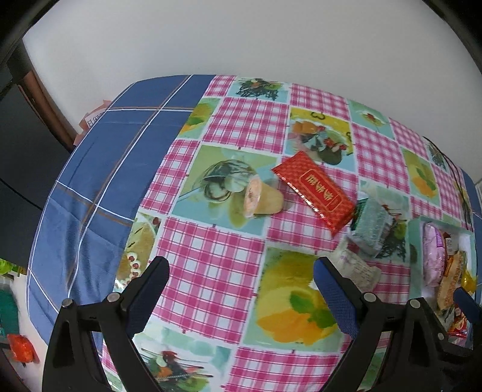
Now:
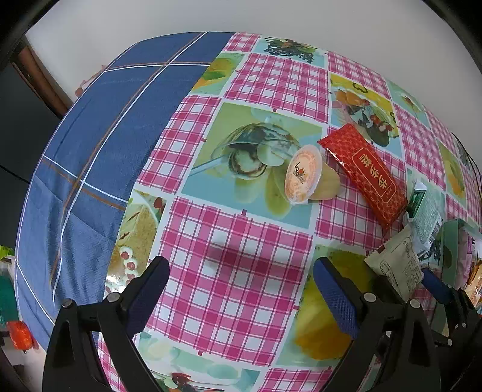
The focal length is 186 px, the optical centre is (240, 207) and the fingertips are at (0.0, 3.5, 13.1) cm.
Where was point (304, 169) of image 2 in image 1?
[252, 192]
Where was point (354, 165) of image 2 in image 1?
[300, 185]
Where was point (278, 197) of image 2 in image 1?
[238, 214]
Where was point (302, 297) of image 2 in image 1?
[260, 286]
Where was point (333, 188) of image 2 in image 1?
[276, 203]
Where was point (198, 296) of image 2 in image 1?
[183, 286]
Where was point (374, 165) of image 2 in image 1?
[320, 182]
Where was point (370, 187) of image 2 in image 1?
[315, 200]
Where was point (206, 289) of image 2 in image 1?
[188, 280]
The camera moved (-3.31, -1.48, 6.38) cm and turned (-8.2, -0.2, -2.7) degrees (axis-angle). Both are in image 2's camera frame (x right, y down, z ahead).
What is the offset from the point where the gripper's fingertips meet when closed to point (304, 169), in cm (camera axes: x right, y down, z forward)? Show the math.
In image 1: (252, 192)
Lens distortion: small
Without the rotation = (252, 192) rotated by (8.2, 0.2, 2.7) degrees = (254, 165)
Shift in x = 254 - 304 = -50 px
Pixels from centre = 254 - 240 = 14 px
Depth = (focal length * move right - pixels from centre * move ahead) / shift = (186 * (-3.31) - 14 * 6.38) / (-50) = (-615.66 - 89.32) / (-50) = -704.98 / (-50) = 14.1 cm
Right of the camera ~ 5.2 cm
Down from the camera ~ -3.0 cm
Offset = (right, down, depth) - fingertips = (5.2, -3.0, 14.1) - (0.0, 3.5, 13.1) = (5.2, -6.5, 1.0) cm
Between the fingers? no
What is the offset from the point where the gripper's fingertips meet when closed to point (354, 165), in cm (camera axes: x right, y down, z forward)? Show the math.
In image 1: (300, 185)
Lens distortion: too large to triangulate
Depth ~ 15.4 cm
Right of the camera ~ 11.2 cm
Down from the camera ~ -4.1 cm
Offset = (right, down, depth) - fingertips = (11.2, -4.1, 15.4) - (0.0, 3.5, 13.1) = (11.2, -7.6, 2.3) cm
Between the fingers? no
